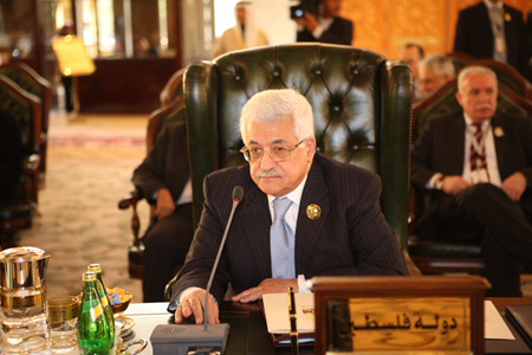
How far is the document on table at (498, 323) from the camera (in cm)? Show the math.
Endpoints: (491, 300), (491, 340)
Actual size ≈ 8.0 cm
Size in the image = 340 - 300 = 40 px
Focal length ≈ 1390 px
Distance = focal length · actual size / size in the image = 1390 · 8.0 / 40 = 278.0 cm
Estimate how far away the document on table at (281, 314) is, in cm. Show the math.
Endpoints: (263, 313), (314, 313)
Actual size ≈ 10.8 cm
Size in the image = 314 - 263 = 51 px
Distance = focal length · actual size / size in the image = 1390 · 10.8 / 51 = 294.4 cm
